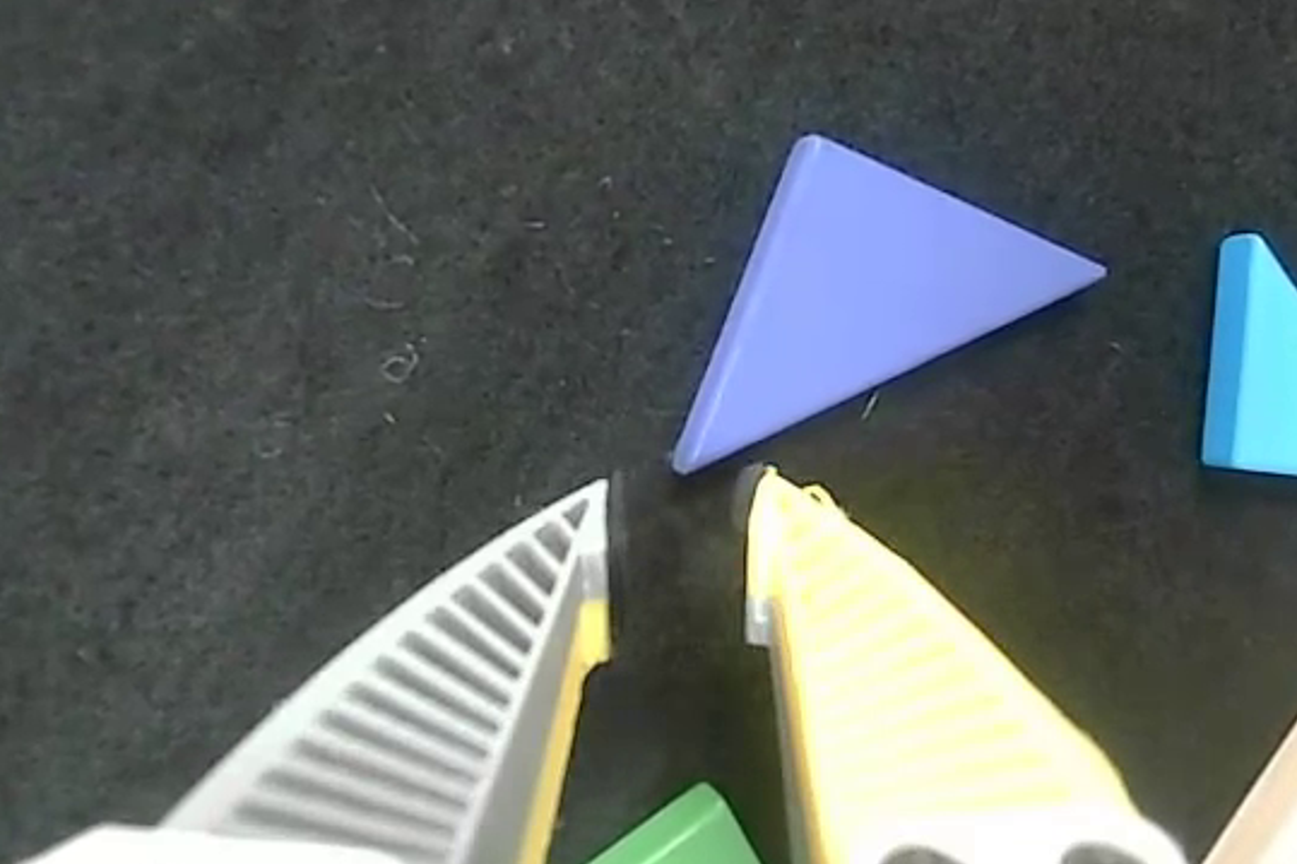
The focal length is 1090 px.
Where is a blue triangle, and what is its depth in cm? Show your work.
Pixel: (879, 273)
Opposite edges: (789, 158), (892, 376)
Size in the image = sqrt((892 - 789)**2 + (376 - 158)**2) = 241 px
True size ~ 3.3 cm
Distance = focal length * true size / size in the image = 1090 * 3.3 / 241 = 14.9 cm
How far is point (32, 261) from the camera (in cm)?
13.6
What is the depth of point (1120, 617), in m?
0.162
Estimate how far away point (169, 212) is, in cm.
13.9
